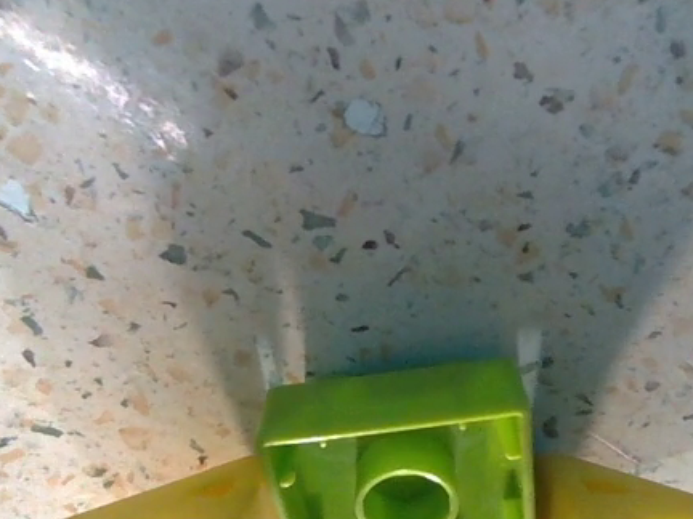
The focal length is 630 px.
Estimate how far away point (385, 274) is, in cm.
7.8
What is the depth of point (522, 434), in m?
0.074
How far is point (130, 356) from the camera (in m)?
0.082
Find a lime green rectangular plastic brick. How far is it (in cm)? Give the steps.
Pixel: (400, 471)
Edges: (279, 505), (532, 495)
Span in the image = √((532 - 279)² + (505 - 495)²) = 253 px
Physical span ≈ 3.2 cm
Distance = focal length · physical span / span in the image = 630 · 3.2 / 253 = 8.0 cm
